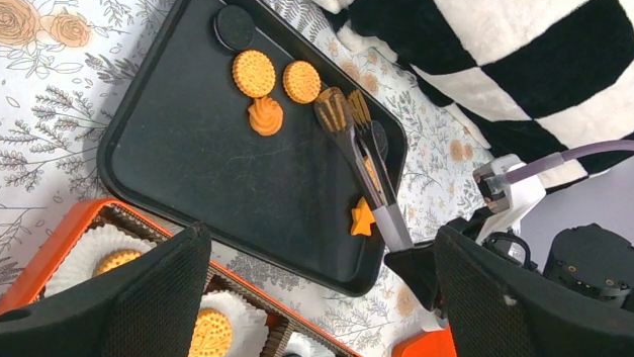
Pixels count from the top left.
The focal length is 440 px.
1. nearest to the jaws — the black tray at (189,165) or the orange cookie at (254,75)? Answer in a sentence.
The black tray is closer.
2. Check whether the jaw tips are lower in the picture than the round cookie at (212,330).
No.
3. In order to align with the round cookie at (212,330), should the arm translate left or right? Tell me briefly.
Should be left.
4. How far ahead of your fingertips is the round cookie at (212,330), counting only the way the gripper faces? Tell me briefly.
The round cookie at (212,330): 6.2 cm.
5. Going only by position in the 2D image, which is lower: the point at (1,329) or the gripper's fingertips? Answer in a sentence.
In the 2D image, the point at (1,329) appears lower than the gripper's fingertips.
